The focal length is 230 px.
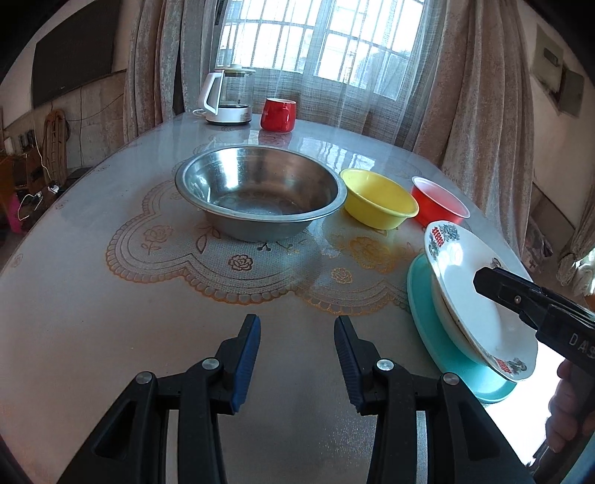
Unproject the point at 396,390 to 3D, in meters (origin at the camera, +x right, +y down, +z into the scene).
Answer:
(0.033, 0.043, 0.061)

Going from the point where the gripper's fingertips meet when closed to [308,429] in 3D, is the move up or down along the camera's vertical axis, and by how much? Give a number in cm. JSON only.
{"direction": "down", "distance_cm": 6.9}

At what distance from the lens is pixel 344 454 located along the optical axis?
102 mm

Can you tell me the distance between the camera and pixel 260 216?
16.6 centimetres

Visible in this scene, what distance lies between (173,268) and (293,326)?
0.113 meters

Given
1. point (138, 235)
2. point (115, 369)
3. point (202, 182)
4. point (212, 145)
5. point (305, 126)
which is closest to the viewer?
point (115, 369)

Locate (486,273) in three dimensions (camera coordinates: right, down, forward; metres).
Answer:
(0.130, 0.009, 0.116)

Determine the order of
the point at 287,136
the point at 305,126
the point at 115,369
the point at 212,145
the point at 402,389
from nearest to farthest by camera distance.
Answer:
1. the point at 402,389
2. the point at 115,369
3. the point at 212,145
4. the point at 287,136
5. the point at 305,126

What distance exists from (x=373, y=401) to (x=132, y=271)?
20.2 centimetres

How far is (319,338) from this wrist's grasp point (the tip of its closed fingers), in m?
0.042

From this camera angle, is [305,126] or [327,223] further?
[305,126]

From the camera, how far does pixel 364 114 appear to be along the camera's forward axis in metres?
0.902

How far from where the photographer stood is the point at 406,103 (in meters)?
0.828

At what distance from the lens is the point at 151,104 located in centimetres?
74.6

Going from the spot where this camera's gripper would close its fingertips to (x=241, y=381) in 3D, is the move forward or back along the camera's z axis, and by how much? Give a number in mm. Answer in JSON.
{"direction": "back", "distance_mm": 56}

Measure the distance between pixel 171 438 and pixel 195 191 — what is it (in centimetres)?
20.8

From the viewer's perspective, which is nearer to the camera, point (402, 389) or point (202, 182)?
point (402, 389)

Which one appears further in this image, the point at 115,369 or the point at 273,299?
the point at 273,299

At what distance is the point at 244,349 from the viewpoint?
8.7 centimetres

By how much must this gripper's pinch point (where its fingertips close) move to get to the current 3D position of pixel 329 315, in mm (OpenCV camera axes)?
(27, 9, 47)

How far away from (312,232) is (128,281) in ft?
0.632

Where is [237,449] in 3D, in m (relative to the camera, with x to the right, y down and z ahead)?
(-0.034, 0.110, 0.096)

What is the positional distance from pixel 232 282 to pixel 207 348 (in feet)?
0.198

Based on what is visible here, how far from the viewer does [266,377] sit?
0.134 metres

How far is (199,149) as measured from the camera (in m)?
0.374

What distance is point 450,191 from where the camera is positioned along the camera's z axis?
0.530 metres

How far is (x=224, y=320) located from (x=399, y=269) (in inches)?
7.35
